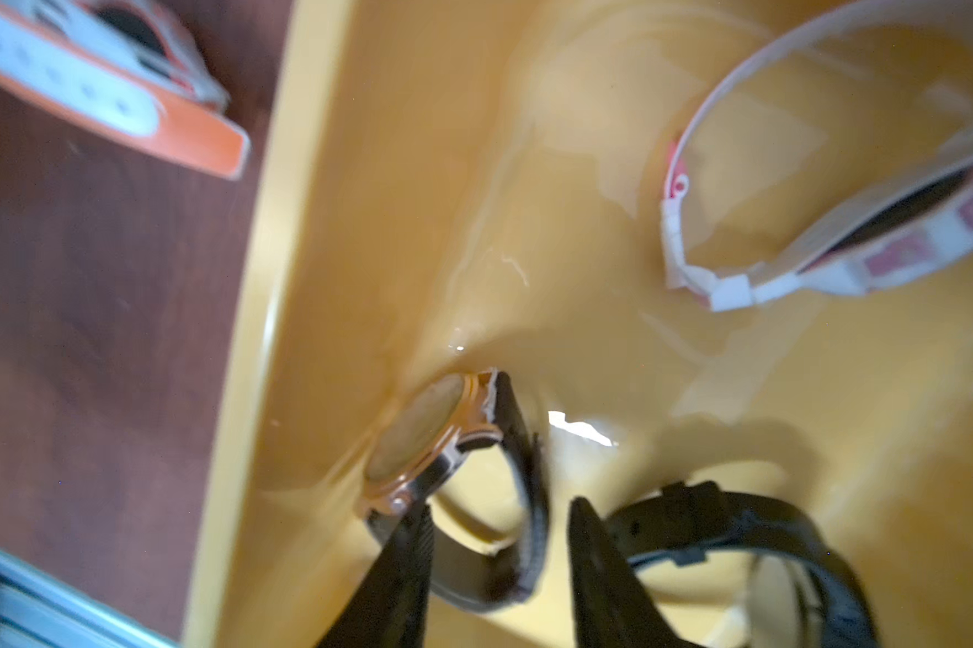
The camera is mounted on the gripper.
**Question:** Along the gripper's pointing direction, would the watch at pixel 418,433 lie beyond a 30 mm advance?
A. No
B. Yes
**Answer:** A. No

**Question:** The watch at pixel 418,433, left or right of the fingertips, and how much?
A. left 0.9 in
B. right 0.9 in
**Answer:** A. left 0.9 in

